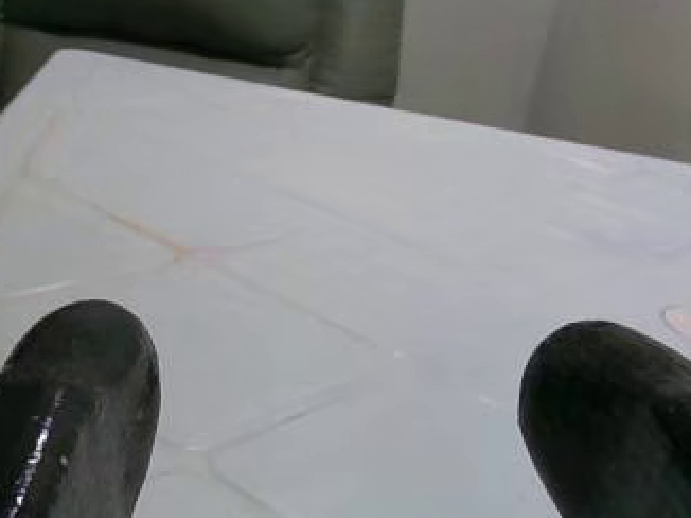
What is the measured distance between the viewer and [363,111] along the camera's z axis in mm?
776

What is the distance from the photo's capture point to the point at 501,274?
47.2 cm

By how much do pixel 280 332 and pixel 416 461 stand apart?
92 mm

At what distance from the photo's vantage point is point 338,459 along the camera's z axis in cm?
28.3

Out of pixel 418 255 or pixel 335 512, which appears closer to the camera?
pixel 335 512

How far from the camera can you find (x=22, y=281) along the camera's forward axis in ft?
1.144

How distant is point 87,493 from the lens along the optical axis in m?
0.072

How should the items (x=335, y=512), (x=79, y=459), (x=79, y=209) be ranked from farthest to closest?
(x=79, y=209) > (x=335, y=512) > (x=79, y=459)

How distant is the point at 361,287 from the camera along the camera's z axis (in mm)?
418

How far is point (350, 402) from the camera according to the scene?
0.317 m

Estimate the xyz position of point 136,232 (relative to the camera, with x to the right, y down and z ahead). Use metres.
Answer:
(-0.102, -0.013, 0.421)

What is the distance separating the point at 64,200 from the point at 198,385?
0.586ft

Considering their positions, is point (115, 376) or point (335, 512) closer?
point (115, 376)

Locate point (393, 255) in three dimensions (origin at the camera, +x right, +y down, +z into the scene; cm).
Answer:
(2.5, -0.2, 46.3)

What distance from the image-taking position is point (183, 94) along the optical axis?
0.712m

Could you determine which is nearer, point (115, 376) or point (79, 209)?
point (115, 376)

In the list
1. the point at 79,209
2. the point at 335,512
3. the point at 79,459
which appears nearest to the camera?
the point at 79,459

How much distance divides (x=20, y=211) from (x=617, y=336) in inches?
14.57

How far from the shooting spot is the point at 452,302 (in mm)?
424

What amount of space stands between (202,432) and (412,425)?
77 millimetres

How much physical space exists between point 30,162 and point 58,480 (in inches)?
17.62

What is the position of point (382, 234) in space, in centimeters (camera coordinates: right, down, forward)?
(2.0, -1.4, 49.2)
